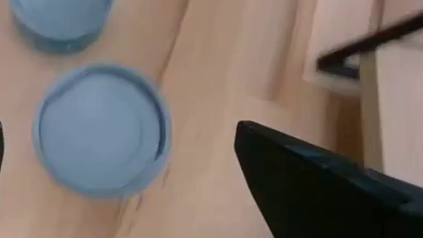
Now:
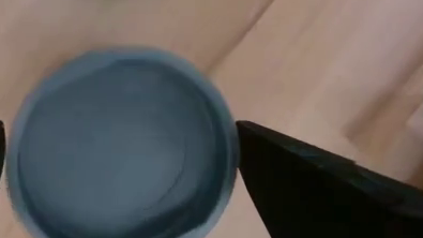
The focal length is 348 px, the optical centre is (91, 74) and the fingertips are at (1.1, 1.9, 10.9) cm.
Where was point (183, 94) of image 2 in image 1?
[126, 82]
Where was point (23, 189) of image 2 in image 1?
[50, 166]
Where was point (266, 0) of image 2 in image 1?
[173, 36]
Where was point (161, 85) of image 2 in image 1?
[112, 81]
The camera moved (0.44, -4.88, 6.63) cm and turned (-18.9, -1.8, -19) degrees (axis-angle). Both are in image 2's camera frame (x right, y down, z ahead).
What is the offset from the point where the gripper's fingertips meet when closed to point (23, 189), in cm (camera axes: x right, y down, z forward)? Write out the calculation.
Match in image 1: (50, 166)
Lens distortion: small
With the camera's turn undone = (50, 166) rotated by (18.9, 1.8, 19) degrees = (54, 35)
Disparity in y = 35 - 189 = -154 px
Pixels from centre = 35 - 74 = -39 px
Depth = (focal length * move down - pixels from centre * move ahead) / disparity = (348 * (-4.88) - (-39) * 6.63) / (-154) = (-1698.24 - (-258.57)) / (-154) = -1439.67 / (-154) = 9.3 cm
Right of the camera = (x - centre x) * depth / focal length = (23 - 91) * 9.3 / 348 = -1.8 cm
Down from the camera = (y - centre y) * depth / focal length = (189 - 74) * 9.3 / 348 = 3.1 cm
Offset = (right, down, depth) - fingertips = (-1.8, 3.1, 9.3) - (1.1, 1.9, 10.9) = (-2.9, 1.2, -1.6) cm
Between the fingers? maybe
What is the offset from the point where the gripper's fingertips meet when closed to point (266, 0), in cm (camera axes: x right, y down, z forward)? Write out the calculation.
Match in image 1: (173, 36)
Lens distortion: small
With the camera's turn undone = (173, 36) rotated by (18.9, 1.8, 19) degrees = (221, -53)
Disparity in y = -53 - 0 = -53 px
Pixels from centre = -53 - 74 = -127 px
Depth = (focal length * move down - pixels from centre * move ahead) / disparity = (348 * (-4.88) - (-127) * 6.63) / (-53) = (-1698.24 - (-842.01)) / (-53) = -856.23 / (-53) = 16.2 cm
Right of the camera = (x - centre x) * depth / focal length = (266 - 91) * 16.2 / 348 = 8.1 cm
Down from the camera = (y - centre y) * depth / focal length = (0 - 74) * 16.2 / 348 = -3.4 cm
Offset = (right, down, depth) - fingertips = (8.1, -3.4, 16.2) - (1.1, 1.9, 10.9) = (7.0, -5.3, 5.3) cm
Between the fingers? no
